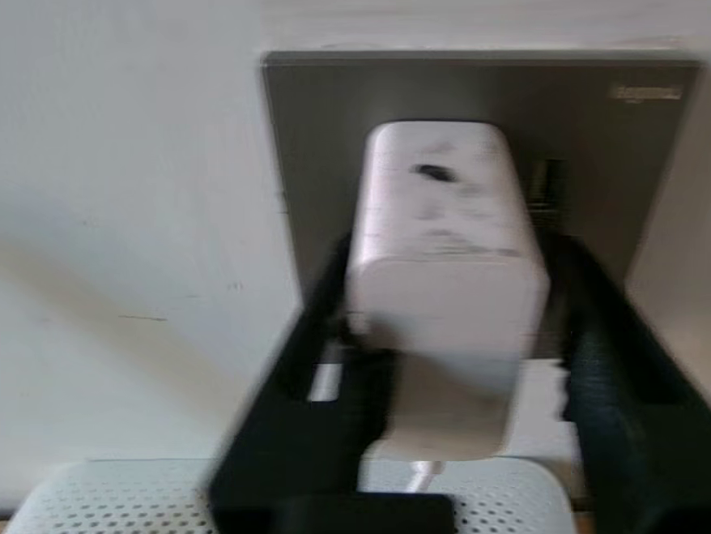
> In normalised coordinates running from -1 at the right edge to +1 at the left edge, is the dark grey square wall socket's horizontal coordinate negative or positive?
negative
> For the dark grey square wall socket to come early in a sideways sweep across the picture, which side should the sweep start on, left or right?
right
> Treated as a south-up map, would the dark grey square wall socket lie to the north of the white adapter?
no
